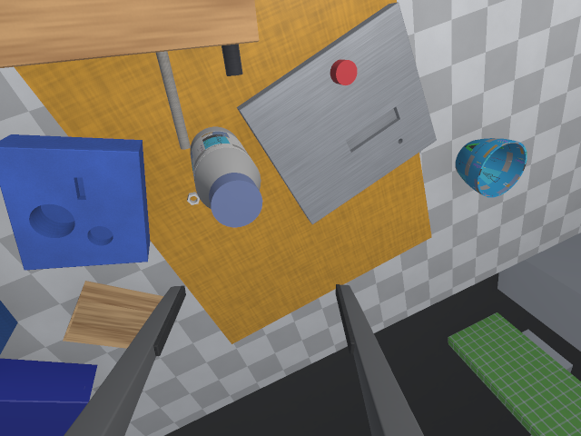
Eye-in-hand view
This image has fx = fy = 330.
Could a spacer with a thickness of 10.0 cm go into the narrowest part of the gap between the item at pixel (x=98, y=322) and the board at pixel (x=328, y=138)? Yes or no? yes
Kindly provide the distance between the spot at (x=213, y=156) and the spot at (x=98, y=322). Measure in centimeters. around 22.9 cm
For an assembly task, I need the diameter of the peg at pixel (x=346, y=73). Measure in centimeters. around 1.8 cm
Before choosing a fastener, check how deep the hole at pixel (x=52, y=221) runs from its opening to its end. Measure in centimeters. around 2.4 cm
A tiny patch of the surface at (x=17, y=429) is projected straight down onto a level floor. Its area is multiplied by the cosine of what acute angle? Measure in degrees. around 0 degrees
